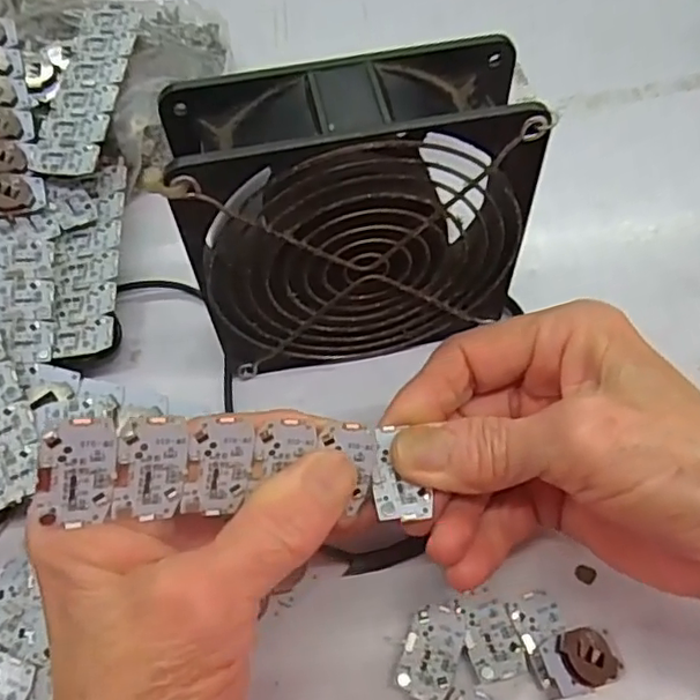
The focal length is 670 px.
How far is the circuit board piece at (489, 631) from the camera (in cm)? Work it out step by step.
Opposite edges: (476, 594), (505, 680)
True span ≈ 3.0 cm
Apparent span = √((505 - 476)² + (680 - 594)²) = 91 px
Depth = focal length × true span / apparent span = 670 × 3.0 / 91 = 22.1 cm
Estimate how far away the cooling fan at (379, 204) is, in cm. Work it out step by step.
Opposite edges: (165, 182), (552, 121)
True span ≈ 14.7 cm
Apparent span = √((552 - 165)² + (182 - 121)²) = 392 px
Depth = focal length × true span / apparent span = 670 × 14.7 / 392 = 25.1 cm
